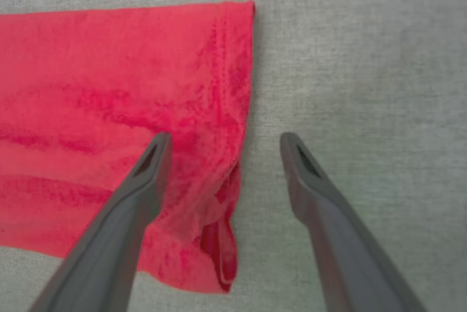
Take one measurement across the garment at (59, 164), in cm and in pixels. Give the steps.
Actual size ≈ 13.9 cm
Edge pixels: (59, 12), (59, 256)
Apparent size = 256 - 12 = 244 px
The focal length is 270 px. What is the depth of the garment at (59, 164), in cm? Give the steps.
Depth = focal length · actual size / apparent size = 270 · 13.9 / 244 = 15.4 cm
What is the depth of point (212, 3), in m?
0.129
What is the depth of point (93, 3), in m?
0.158
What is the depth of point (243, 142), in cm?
13.2
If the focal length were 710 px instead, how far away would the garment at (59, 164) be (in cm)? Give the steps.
Depth = focal length · actual size / apparent size = 710 · 13.9 / 244 = 40.4 cm
